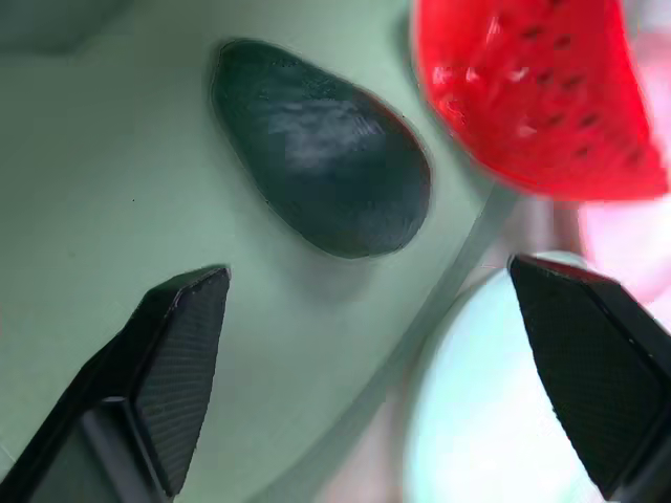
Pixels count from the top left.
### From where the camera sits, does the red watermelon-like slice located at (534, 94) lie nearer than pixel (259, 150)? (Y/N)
N

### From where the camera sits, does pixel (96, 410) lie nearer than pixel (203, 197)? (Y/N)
Y

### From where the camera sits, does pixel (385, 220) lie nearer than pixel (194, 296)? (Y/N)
N

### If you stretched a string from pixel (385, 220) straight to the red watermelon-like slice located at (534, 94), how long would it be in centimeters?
9.9

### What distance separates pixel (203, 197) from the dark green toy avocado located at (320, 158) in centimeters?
4.7

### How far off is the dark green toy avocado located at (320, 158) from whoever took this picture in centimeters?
13.4

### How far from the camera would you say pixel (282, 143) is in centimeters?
13.3

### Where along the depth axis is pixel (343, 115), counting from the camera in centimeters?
13.6

